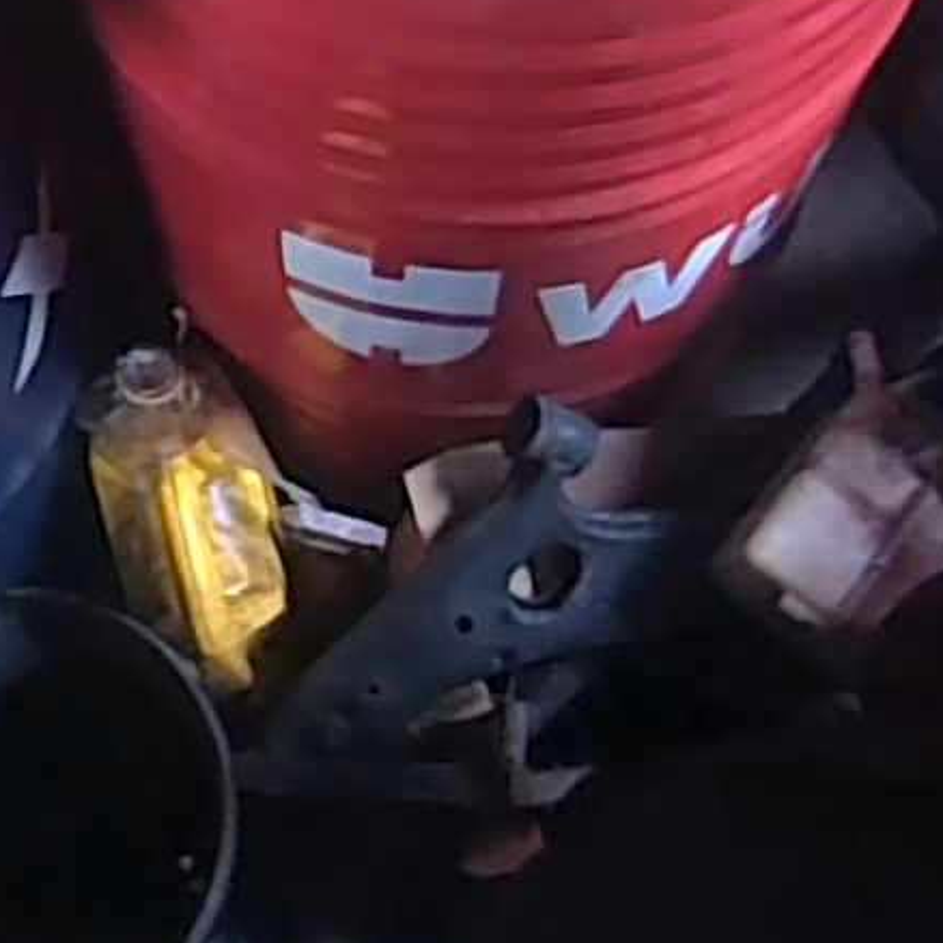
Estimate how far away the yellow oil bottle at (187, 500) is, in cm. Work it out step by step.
Edge pixels: (140, 346), (245, 692)
Real size ~ 28.3 cm
Apparent size = sqrt((245 - 140)**2 + (692 - 346)**2) = 362 px
Focal length ~ 1550 px
Distance from the camera = focal length * real size / apparent size = 1550 * 28.3 / 362 = 121.2 cm
